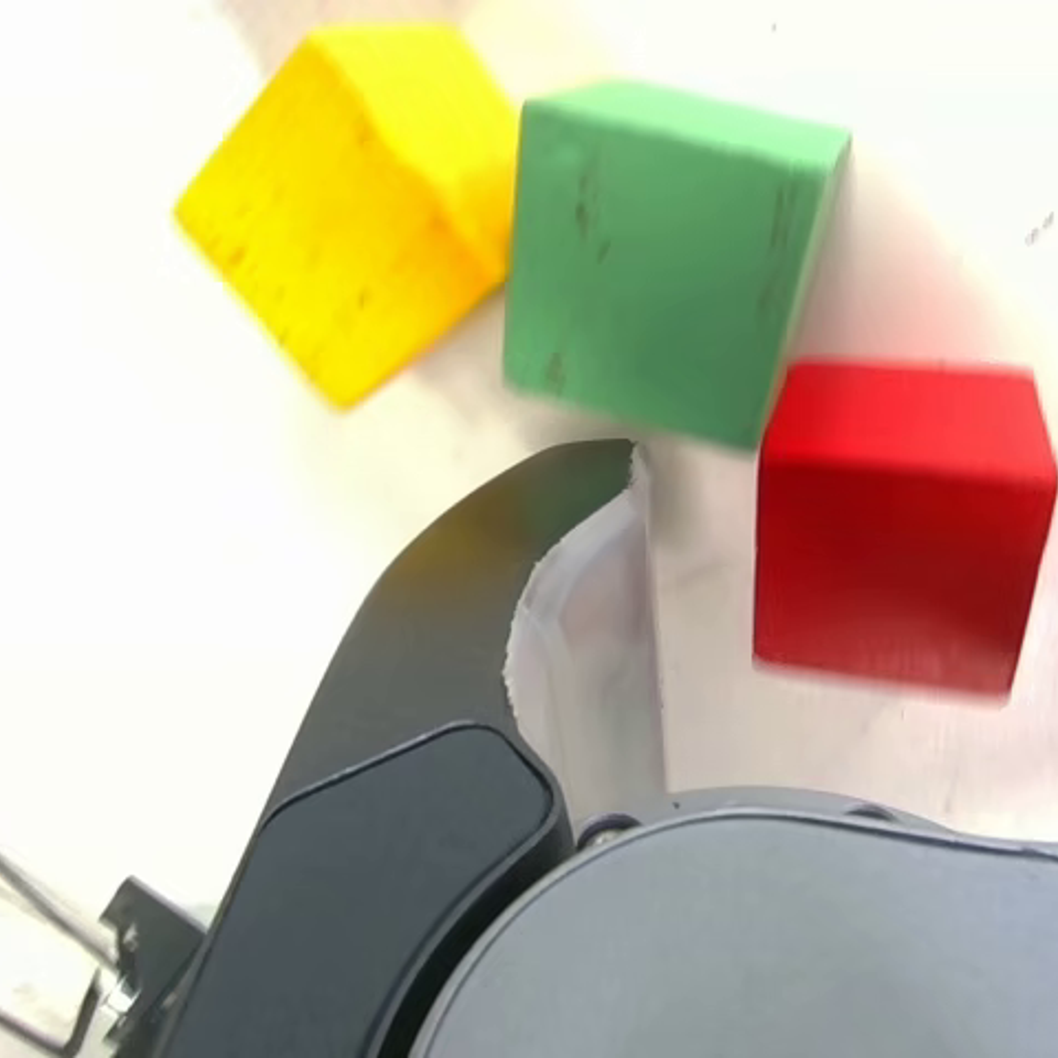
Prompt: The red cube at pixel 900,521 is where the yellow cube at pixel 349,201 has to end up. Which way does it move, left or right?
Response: right

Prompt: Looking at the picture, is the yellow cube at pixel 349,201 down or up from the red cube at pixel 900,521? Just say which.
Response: up

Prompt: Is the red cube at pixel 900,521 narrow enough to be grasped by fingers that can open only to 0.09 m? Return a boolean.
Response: true

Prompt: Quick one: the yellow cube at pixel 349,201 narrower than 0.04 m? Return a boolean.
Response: false

